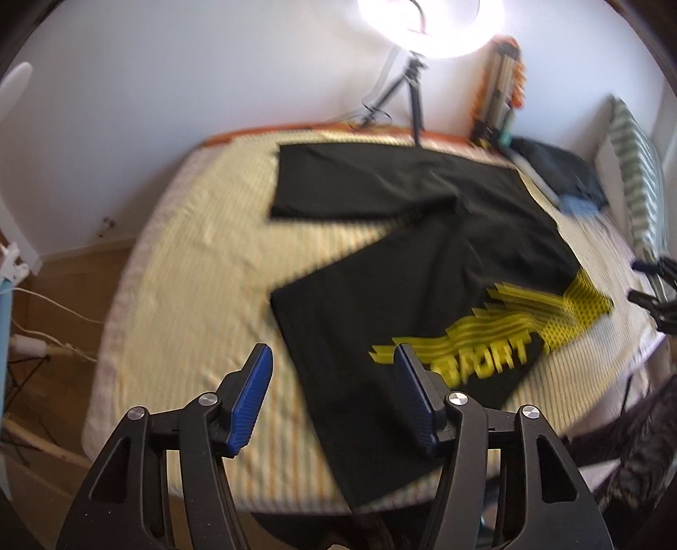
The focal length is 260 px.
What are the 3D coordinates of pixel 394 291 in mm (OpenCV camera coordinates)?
(56, 10, 244)

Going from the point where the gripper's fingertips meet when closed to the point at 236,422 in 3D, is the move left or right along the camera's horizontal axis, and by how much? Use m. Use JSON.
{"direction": "left", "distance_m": 0.030}

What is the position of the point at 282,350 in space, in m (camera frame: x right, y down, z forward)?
(-0.044, 0.058, 0.211)

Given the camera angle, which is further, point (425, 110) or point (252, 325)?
point (425, 110)

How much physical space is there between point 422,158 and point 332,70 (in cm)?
28.0

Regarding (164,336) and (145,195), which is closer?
(164,336)

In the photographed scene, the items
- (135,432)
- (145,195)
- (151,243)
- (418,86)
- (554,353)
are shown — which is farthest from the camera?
(145,195)

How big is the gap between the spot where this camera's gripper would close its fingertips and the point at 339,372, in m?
0.08

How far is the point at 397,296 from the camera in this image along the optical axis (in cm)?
24.1

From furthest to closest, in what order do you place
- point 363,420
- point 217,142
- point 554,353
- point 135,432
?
point 217,142
point 554,353
point 363,420
point 135,432

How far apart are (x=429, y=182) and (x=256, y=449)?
364mm

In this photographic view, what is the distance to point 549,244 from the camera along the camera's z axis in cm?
28.3

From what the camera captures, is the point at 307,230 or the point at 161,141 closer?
the point at 307,230

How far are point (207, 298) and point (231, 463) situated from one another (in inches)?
6.19

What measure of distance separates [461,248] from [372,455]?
0.24m

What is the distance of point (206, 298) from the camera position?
0.24m

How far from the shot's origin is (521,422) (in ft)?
0.19

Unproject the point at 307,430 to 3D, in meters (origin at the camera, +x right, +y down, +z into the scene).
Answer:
(-0.021, 0.113, 0.174)

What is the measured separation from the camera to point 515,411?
17.9 cm

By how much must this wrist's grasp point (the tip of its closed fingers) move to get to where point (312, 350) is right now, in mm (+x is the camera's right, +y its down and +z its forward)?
(-19, 23, 79)

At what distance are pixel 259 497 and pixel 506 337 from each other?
10.19 inches

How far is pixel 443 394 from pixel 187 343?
221 mm

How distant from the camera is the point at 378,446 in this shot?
0.17m

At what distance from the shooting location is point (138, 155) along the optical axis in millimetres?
486

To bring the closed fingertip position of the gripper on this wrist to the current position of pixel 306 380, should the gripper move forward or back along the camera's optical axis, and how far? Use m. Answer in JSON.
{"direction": "forward", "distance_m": 0.065}

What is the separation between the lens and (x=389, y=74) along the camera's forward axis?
420mm

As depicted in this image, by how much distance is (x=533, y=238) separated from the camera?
0.938 feet
